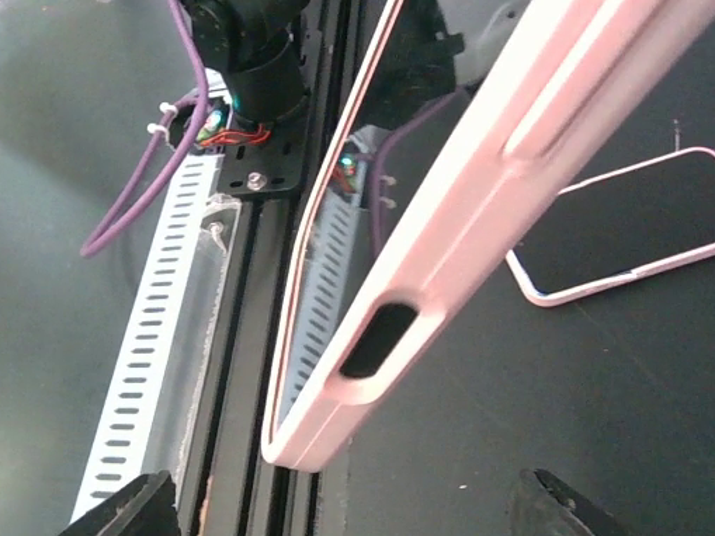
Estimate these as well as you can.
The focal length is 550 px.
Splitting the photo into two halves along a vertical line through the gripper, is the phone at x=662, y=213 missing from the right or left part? Left
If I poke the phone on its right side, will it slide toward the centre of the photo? Yes
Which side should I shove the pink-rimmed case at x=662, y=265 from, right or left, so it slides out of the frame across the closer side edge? Left
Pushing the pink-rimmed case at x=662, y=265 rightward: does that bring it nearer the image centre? No
